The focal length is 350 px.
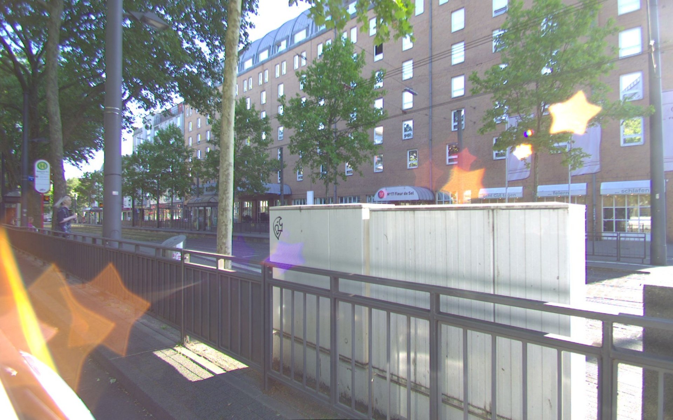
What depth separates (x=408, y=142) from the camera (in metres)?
32.5

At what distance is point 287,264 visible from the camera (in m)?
12.1

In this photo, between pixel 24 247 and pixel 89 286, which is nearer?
pixel 89 286

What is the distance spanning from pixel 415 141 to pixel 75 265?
29.0m

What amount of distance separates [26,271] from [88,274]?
4.24 meters

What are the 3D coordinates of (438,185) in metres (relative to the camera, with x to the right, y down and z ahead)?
(9.31, -1.98, 30.47)

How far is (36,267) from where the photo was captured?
9.47 m

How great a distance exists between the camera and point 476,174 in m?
28.2

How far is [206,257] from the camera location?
1147 cm

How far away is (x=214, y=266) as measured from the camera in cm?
986

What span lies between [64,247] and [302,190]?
3531 centimetres

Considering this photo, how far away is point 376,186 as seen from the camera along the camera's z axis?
1378 inches

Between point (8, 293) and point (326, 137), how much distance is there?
1631 centimetres

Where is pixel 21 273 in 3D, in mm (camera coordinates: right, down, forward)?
(-7625, 1540, 8618)

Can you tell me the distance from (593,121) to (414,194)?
53.0ft

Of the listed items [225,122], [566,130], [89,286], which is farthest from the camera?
[566,130]

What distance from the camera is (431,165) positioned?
30934 millimetres

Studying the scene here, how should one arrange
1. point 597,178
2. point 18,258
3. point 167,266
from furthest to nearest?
point 597,178 → point 18,258 → point 167,266

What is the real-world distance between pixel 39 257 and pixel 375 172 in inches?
1139

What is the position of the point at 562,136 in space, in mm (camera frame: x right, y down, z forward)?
(7330, -2234, 11087)

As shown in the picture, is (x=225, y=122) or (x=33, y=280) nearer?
(x=225, y=122)

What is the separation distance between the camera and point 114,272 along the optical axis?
5362mm

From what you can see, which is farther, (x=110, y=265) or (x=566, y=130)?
(x=566, y=130)
